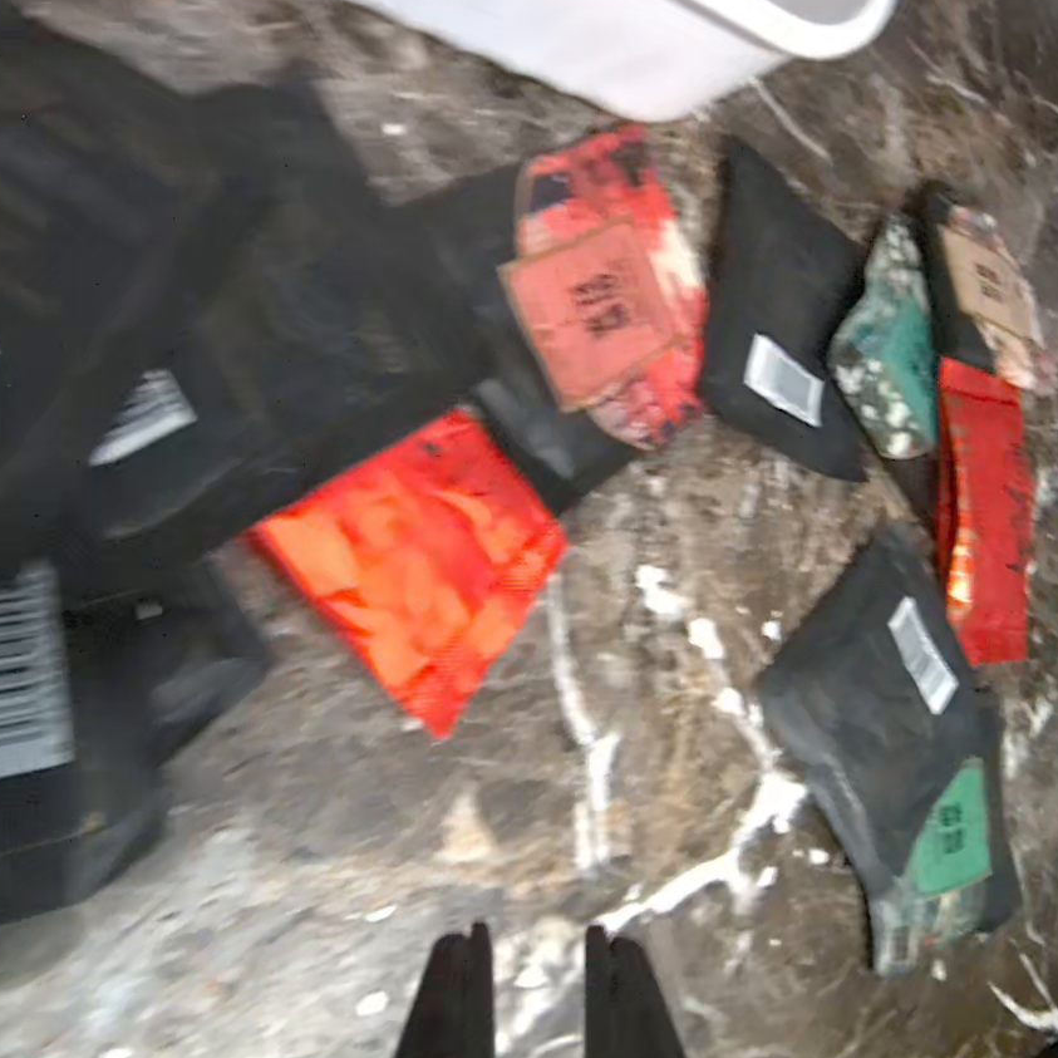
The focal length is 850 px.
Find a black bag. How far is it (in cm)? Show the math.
Position in the image: (880, 719)
Edge pixels: (827, 592), (977, 930)
Size in pixels = √((977 − 827)² + (930 − 592)²) = 370 px
Physical size ≈ 12.6 cm
Distance = focal length × physical size / size in pixels = 850 × 12.6 / 370 = 28.9 cm
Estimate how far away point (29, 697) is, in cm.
13.7
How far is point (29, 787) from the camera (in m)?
0.14
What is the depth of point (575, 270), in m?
0.22
